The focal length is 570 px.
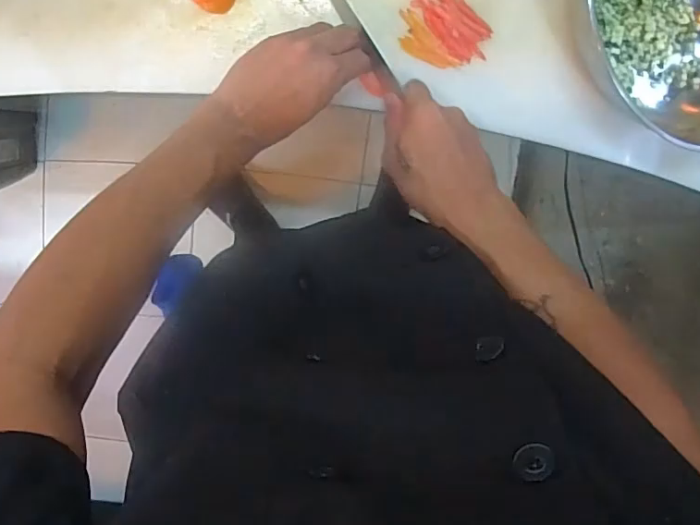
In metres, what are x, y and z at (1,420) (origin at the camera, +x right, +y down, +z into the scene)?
(-0.184, 0.078, 0.252)

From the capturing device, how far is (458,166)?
45.5 cm

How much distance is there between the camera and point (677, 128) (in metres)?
0.591

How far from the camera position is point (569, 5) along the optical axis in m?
0.540

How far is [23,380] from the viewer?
0.874 feet

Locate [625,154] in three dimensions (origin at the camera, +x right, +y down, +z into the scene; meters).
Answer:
(0.314, -0.134, 0.594)

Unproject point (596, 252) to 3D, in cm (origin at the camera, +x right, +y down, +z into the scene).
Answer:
(48.0, -3.4, 104.2)

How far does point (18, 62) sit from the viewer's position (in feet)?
1.590

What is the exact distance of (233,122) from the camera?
0.428 meters

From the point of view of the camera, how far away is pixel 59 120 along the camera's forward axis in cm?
127.7

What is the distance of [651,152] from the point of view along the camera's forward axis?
59.7cm

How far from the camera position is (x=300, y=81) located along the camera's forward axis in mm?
432
